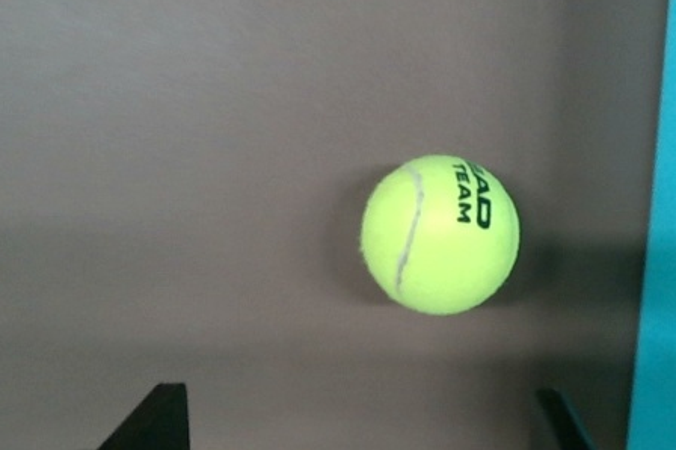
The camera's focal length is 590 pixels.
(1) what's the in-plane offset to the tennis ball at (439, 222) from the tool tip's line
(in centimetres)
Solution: Right 2.6 cm, up 3.8 cm
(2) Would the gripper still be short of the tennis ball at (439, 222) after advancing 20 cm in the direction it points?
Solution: No
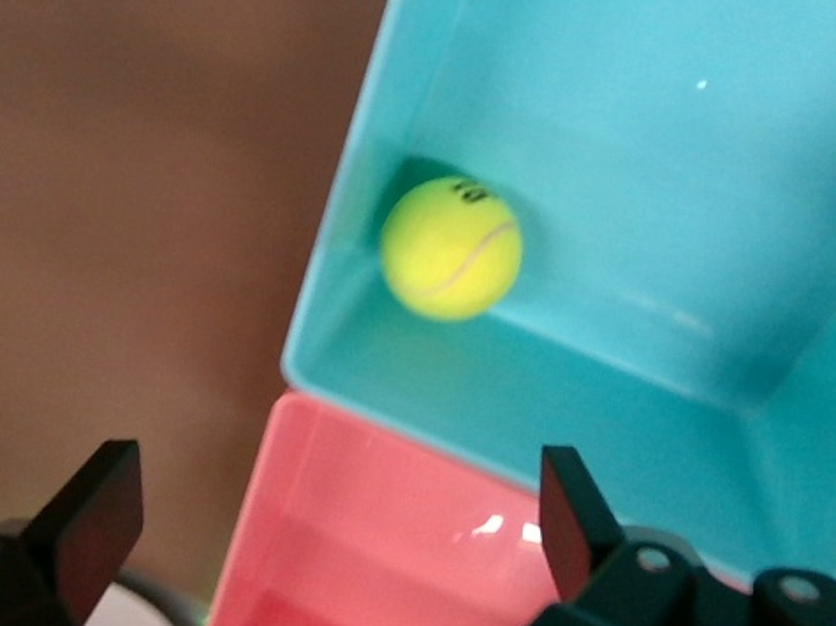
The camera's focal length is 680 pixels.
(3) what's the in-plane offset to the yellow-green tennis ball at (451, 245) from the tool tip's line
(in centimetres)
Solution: Right 3.8 cm, up 3.0 cm
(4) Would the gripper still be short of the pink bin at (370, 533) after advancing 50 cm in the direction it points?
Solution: No
